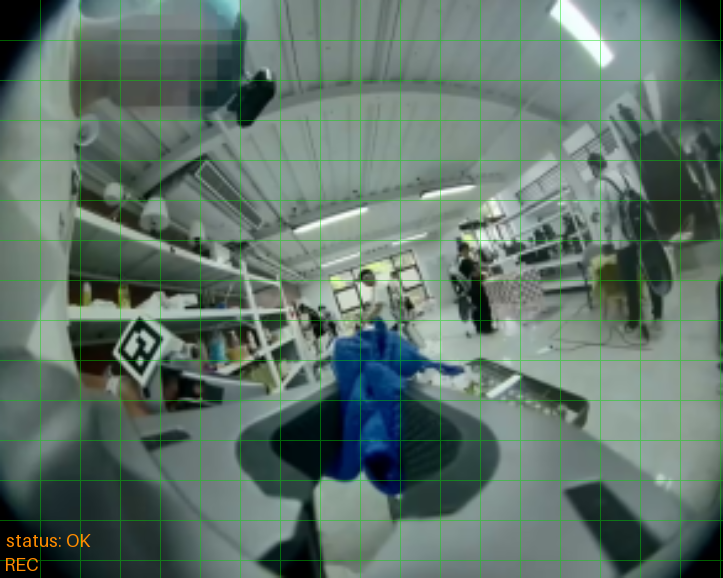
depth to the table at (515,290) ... 2.18 m.
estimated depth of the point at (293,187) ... 2.23 m.
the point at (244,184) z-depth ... 1.83 m.
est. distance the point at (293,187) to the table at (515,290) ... 3.47 m.
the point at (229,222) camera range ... 1.88 m.
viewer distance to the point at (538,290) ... 2.13 m.
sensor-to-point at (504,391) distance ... 0.54 m.
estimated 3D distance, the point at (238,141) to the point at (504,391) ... 2.58 m.
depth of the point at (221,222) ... 1.80 m.
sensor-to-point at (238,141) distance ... 1.27 m.
